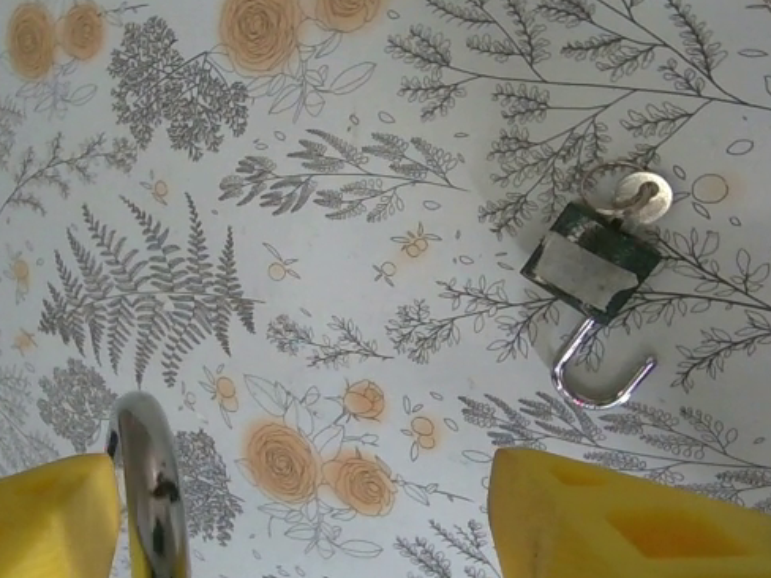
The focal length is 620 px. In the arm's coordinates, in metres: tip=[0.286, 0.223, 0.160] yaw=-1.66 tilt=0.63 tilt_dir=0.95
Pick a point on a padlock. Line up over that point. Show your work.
Padlock: at (588, 262)
Where the gripper would land: (523, 297)
Gap right in the picture ≈ 0.023 m
Gap up in the picture ≈ 0.015 m
Picture right, in the arm's axes = (cos(yaw), sin(yaw)) = (cos(-1.66), sin(-1.66)) = (-0.089, -0.996)
Picture up, in the arm's axes = (-sin(yaw), cos(yaw)) = (0.996, -0.089)
Move = gap right × picture right + gap up × picture up = 0.023 × (-0.089, -0.996) + 0.015 × (0.996, -0.089) = (0.013, -0.024) m
New position = tip + move = (0.286, 0.223) + (0.013, -0.024) = (0.299, 0.199) m
Length of the move = √(0.013² + (-0.024)²) = 0.027 m
Lined up to begin with (within 0.02 m)? 0.027 ≥ 0.02, so no
